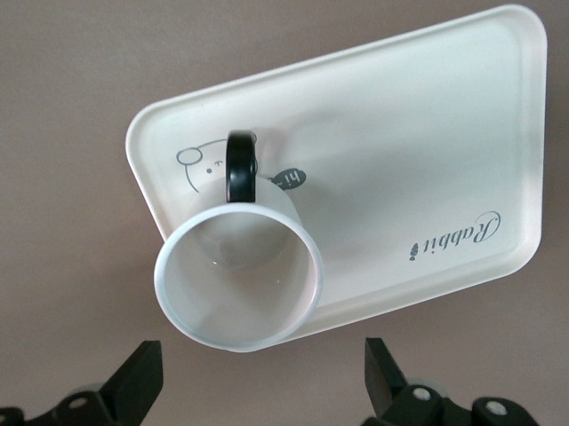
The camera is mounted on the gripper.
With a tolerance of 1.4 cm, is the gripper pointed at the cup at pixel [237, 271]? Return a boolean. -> False
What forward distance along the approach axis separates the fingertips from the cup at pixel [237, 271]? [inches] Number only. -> 4.7
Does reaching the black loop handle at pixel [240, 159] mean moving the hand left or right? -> left
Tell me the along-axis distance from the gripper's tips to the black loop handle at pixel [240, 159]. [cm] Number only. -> 2.9
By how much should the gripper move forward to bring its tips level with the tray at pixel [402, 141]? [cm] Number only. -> 11.1
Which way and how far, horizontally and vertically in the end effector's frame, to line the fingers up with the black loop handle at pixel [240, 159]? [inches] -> 0.6 to the left, 3.6 up
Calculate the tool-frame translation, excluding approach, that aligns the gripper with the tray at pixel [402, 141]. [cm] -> 9.9 to the right, 11.1 up
